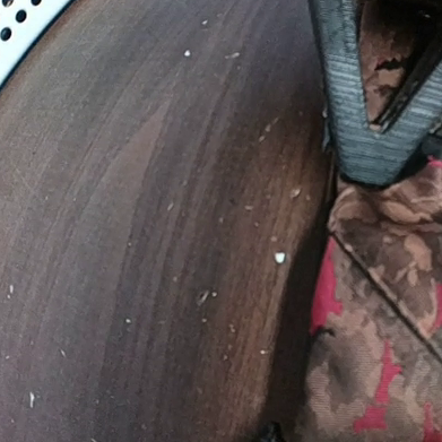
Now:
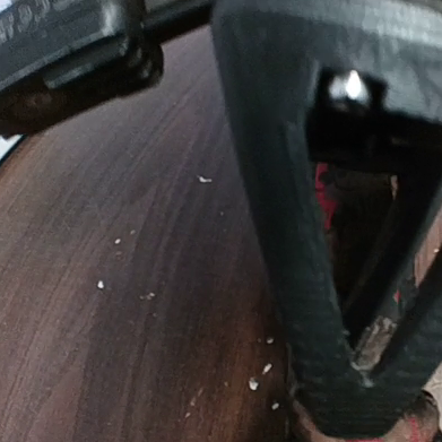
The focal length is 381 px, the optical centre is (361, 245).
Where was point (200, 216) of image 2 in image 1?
[284, 0]
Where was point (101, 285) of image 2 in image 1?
[187, 53]
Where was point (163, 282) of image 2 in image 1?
[248, 44]
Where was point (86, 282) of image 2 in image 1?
[173, 53]
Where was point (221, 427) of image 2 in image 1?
[291, 147]
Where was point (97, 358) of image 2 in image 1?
[179, 105]
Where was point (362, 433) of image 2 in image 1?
moved
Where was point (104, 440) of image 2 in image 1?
[177, 168]
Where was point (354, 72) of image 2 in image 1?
out of view
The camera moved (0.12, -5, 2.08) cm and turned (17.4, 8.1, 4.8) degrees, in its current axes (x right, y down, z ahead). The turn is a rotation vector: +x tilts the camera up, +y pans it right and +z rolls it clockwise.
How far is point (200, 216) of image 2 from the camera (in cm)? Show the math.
Match in image 1: (284, 0)
Lens distortion: too large to triangulate
Estimated depth ≈ 15.3 cm
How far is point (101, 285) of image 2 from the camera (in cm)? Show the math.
Match in image 1: (187, 53)
Lens distortion: too large to triangulate
Estimated depth ≈ 13.0 cm
